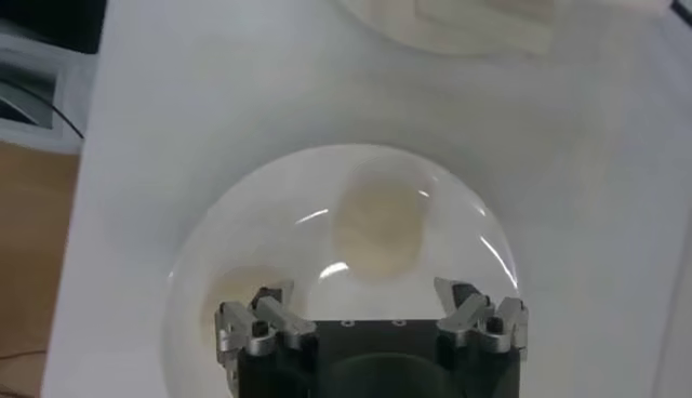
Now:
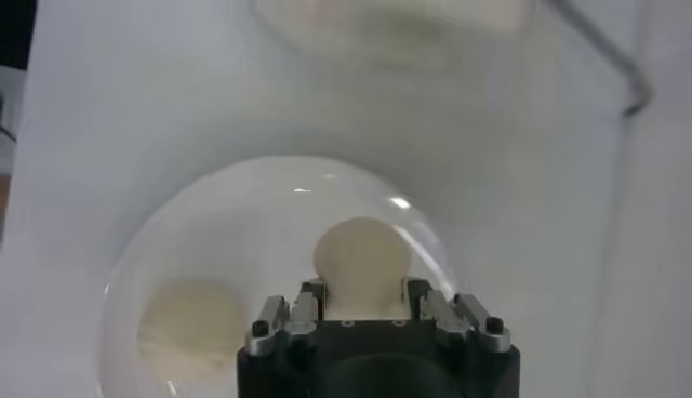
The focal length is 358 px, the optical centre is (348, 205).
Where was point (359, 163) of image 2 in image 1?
[421, 152]
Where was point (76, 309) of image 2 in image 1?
[139, 295]
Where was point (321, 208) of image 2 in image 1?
[383, 198]
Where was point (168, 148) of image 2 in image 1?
[228, 134]
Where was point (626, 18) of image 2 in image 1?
out of view
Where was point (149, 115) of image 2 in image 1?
[211, 99]
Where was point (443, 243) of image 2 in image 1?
[505, 238]
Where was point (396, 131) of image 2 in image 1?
[460, 119]
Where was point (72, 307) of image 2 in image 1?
[136, 292]
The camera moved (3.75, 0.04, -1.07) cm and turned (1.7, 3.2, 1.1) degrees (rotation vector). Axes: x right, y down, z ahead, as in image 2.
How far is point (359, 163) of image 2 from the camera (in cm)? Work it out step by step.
Match in image 1: (421, 152)
Lens distortion: small
Without the rotation = (421, 152) rotated by (-1.7, -3.2, -1.1) degrees = (399, 162)
Parallax in x = 399 - 359 = 40 px
Pixels from centre = 399 - 348 = 51 px
Depth = (focal length · move right - pixels from centre · move ahead) / parallax = (358 · 3.75 - 51 · (-1.07)) / 40 = (1342.5 - (-54.57)) / 40 = 1397.07 / 40 = 34.9 cm
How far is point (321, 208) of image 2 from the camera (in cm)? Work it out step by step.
Match in image 1: (383, 198)
Lens distortion: small
Without the rotation = (383, 198) rotated by (-1.7, -3.2, -1.1) degrees = (363, 208)
Parallax in x = 363 - 321 = 42 px
Pixels from centre = 363 - 348 = 15 px
Depth = (focal length · move right - pixels from centre · move ahead) / parallax = (358 · 3.75 - 15 · (-1.07)) / 42 = (1342.5 - (-16.05)) / 42 = 1358.55 / 42 = 32.3 cm
